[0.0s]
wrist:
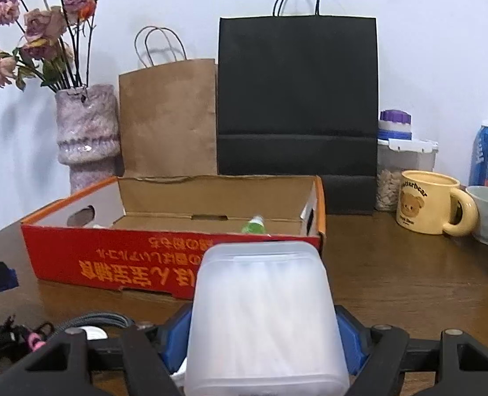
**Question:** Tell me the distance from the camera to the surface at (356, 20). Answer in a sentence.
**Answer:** I'd say 0.444 meters.

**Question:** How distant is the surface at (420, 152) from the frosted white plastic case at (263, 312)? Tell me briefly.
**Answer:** Just about 0.486 meters.

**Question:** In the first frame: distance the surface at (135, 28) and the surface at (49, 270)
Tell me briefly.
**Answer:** About 0.529 meters apart.

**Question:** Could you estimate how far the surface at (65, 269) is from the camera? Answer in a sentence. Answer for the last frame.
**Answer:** I'd say 0.316 meters.

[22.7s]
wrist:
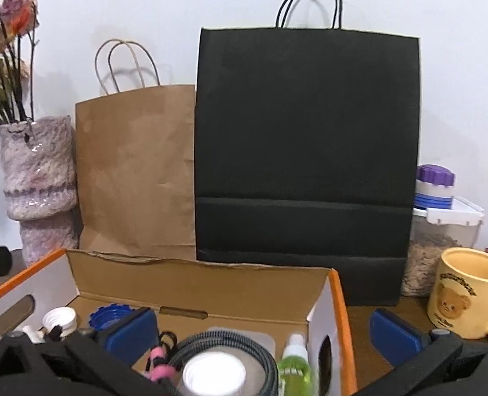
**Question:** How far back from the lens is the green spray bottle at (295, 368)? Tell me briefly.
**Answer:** Maybe 0.227 meters.

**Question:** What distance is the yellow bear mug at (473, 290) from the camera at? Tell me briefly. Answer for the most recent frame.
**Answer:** 0.271 meters.

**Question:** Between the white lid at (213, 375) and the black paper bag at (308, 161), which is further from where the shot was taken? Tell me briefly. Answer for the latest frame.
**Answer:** Farther: the black paper bag

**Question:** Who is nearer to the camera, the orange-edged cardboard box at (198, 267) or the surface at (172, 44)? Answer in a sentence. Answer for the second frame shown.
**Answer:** I'd say the orange-edged cardboard box at (198, 267).

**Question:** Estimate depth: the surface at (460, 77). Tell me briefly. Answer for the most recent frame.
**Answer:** Close to 0.401 meters.

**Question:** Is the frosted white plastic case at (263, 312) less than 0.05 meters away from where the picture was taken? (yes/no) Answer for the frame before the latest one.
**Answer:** no

